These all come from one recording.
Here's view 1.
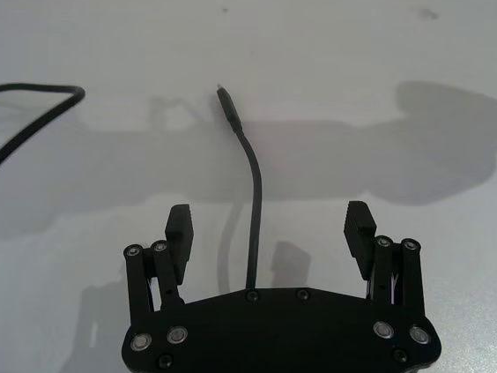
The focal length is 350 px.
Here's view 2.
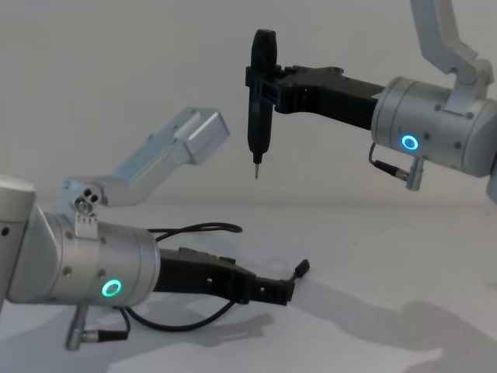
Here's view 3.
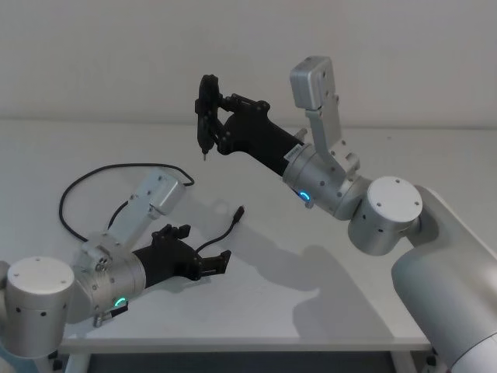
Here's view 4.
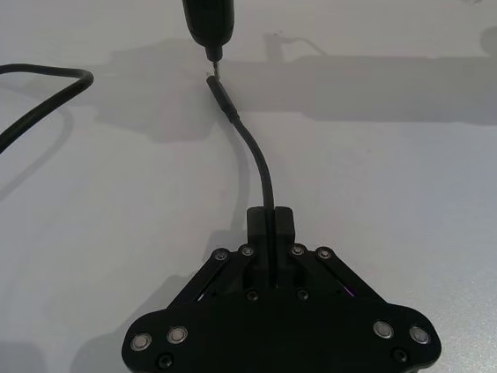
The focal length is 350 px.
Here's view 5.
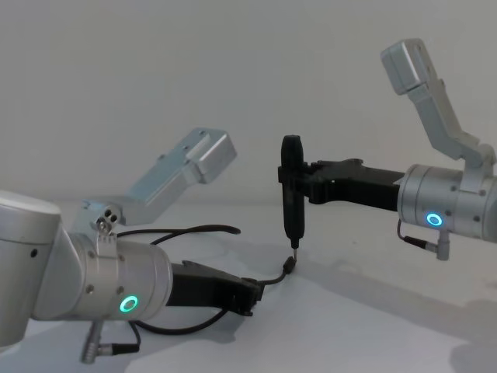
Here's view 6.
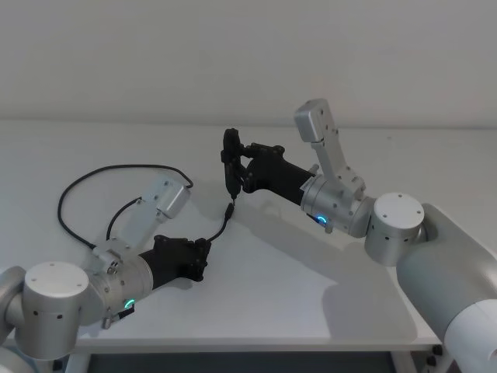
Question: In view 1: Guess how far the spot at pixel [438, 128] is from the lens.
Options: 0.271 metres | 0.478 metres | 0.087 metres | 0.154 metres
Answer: 0.271 metres

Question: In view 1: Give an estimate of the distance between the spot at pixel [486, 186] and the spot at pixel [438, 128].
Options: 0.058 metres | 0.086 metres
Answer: 0.058 metres

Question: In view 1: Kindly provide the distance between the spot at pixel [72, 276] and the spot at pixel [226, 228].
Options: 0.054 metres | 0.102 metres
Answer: 0.102 metres

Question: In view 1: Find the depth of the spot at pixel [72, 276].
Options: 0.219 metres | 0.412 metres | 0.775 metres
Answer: 0.219 metres

